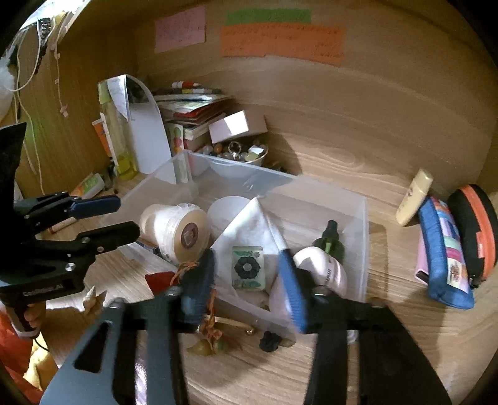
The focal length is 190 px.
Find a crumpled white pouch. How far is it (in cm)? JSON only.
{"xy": [249, 231], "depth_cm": 16.2}
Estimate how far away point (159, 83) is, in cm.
34.8
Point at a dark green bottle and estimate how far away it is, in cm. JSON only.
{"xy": [331, 240], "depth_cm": 20.4}
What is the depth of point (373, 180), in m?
0.281
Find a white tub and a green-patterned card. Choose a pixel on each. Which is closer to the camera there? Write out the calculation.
White tub: at (174, 231), depth ≈ 16.9 cm
Green-patterned card: at (248, 272), depth ≈ 14.0 cm
Comparison: 14.0 < 16.9
Answer: green-patterned card
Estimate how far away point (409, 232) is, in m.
0.238
